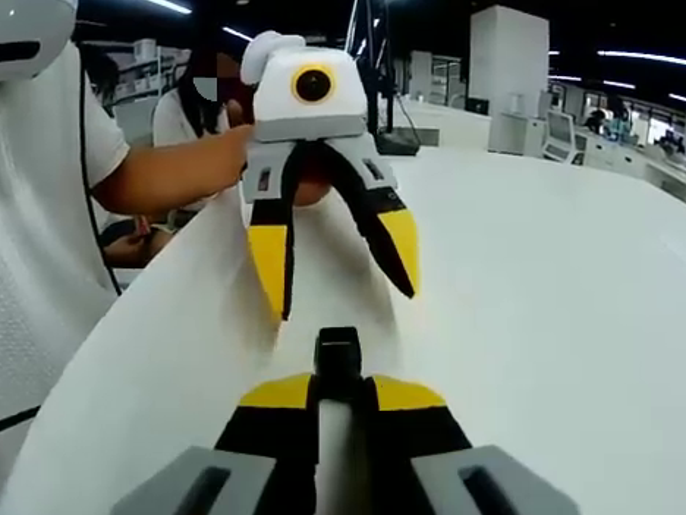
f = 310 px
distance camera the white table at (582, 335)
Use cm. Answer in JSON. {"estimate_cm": 14.4}
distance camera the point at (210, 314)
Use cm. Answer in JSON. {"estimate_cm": 17.3}
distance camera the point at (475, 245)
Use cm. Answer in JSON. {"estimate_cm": 24.3}
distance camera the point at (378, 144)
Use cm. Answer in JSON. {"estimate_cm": 54.2}
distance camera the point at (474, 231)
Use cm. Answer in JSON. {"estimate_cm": 26.7}
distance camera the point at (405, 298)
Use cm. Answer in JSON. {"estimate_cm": 18.7}
